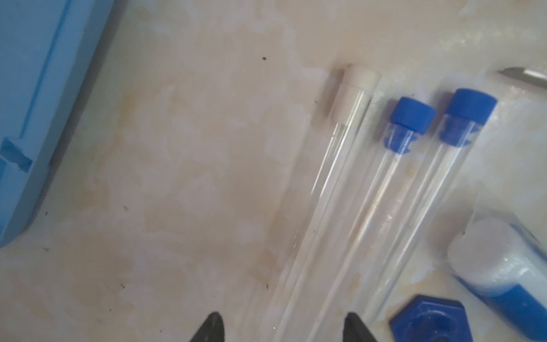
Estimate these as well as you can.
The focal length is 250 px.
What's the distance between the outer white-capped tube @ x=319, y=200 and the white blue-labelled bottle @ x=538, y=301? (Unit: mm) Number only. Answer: 95
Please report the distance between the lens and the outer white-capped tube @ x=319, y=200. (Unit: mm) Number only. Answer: 127
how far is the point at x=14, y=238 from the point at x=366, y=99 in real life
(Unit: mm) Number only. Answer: 199
